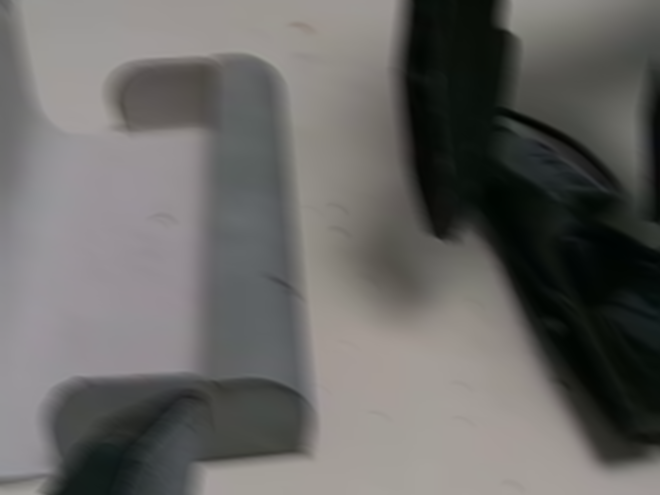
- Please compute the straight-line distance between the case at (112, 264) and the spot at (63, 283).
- 0.015 m
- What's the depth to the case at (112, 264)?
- 0.257 m
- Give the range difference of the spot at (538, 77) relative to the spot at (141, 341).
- 0.106 m
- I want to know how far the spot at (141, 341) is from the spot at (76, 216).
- 0.066 m
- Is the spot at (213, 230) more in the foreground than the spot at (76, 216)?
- Yep
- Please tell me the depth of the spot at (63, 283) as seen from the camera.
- 0.252 m
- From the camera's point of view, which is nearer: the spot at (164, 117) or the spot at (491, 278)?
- The spot at (491, 278)
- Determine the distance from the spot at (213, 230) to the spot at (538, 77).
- 0.166 m
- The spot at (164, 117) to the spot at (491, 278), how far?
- 0.134 m
